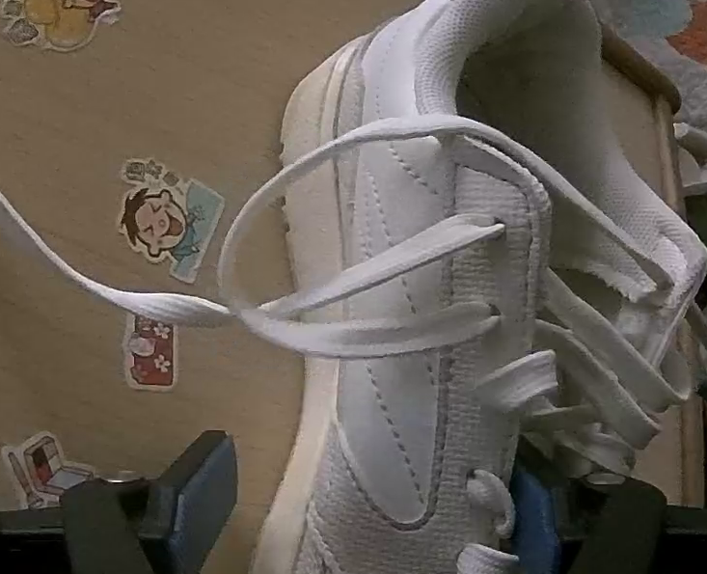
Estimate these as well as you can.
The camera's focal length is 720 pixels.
| greater camera distance (pixel (419, 439), pixel (529, 130)) | pixel (529, 130) |
| lens-to-pixel (229, 343) distance | 18.0 centimeters |
| true distance pixel (529, 130) to pixel (396, 278) | 6.5 centimeters |
| distance from pixel (229, 343) to pixel (419, 439) | 7.5 centimeters |
